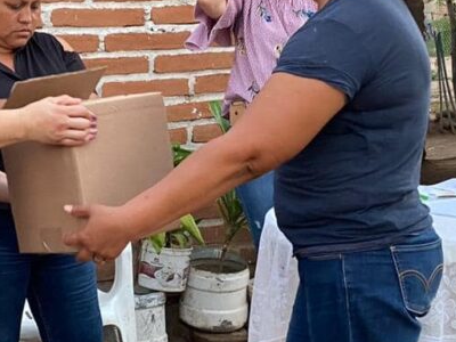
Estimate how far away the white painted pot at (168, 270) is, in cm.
423.4
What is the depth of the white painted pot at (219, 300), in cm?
425.0
